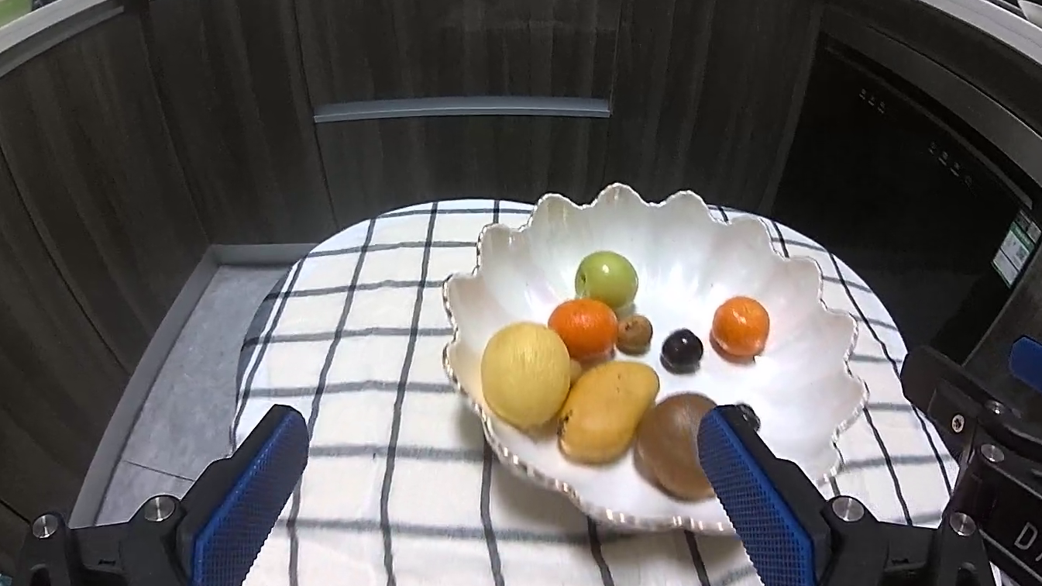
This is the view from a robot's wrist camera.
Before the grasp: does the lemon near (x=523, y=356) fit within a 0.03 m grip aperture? no
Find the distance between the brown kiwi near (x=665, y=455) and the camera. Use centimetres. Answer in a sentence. The brown kiwi near (x=665, y=455) appears at a camera distance of 23.8 cm.
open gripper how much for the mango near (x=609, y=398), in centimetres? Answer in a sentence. The estimated width of the mango near (x=609, y=398) is 4.6 cm.
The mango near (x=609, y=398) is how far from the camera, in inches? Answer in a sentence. The camera is separated from the mango near (x=609, y=398) by 10.6 in.
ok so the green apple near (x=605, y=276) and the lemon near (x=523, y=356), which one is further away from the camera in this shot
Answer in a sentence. Of the green apple near (x=605, y=276) and the lemon near (x=523, y=356), the one with the larger depth is the green apple.
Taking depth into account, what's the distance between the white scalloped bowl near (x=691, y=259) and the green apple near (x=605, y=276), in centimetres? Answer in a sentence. In the real scene, the white scalloped bowl near (x=691, y=259) and the green apple near (x=605, y=276) are separated by 9.9 cm, point to point.
